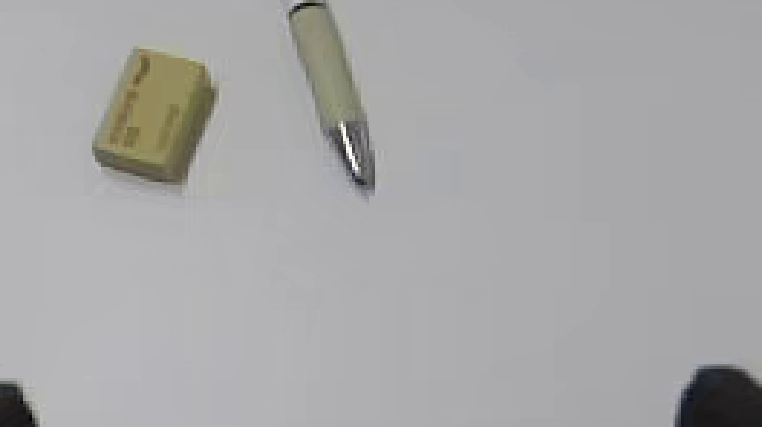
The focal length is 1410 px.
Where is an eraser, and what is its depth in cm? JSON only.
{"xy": [160, 105], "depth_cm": 37.0}
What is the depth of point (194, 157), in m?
0.376
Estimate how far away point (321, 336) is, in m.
0.353
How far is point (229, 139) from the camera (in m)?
0.378
